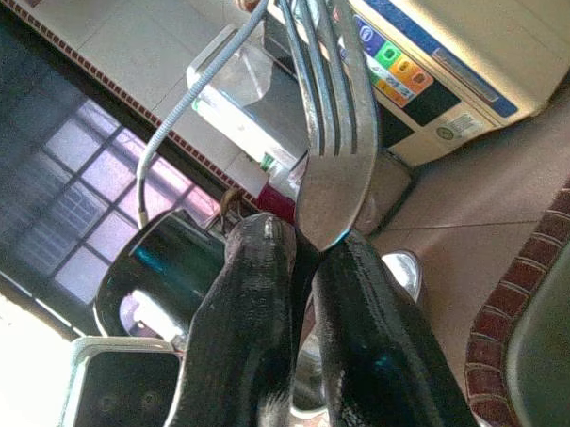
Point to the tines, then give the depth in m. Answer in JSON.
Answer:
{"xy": [333, 130], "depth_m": 0.096}

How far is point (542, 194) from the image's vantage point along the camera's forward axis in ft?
0.897

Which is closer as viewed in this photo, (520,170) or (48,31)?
(520,170)

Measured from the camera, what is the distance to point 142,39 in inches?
38.99

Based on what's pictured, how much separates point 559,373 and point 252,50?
20.41 inches

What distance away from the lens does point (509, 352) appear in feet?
0.721

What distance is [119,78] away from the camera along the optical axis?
1.009m

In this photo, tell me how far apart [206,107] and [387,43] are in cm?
33.8

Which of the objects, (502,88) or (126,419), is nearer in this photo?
(126,419)

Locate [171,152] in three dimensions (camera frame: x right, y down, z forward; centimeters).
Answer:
(-30.3, -16.2, 98.5)

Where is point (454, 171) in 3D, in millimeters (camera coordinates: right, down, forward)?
(198, -49, 436)

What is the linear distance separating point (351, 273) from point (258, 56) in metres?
0.546

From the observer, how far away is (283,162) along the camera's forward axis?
1.931 feet

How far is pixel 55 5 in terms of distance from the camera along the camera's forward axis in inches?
38.96

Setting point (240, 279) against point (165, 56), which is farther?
point (165, 56)

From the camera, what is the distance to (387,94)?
0.415 meters

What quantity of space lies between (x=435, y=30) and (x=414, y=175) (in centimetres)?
24.2

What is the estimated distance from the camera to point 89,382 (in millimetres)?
149
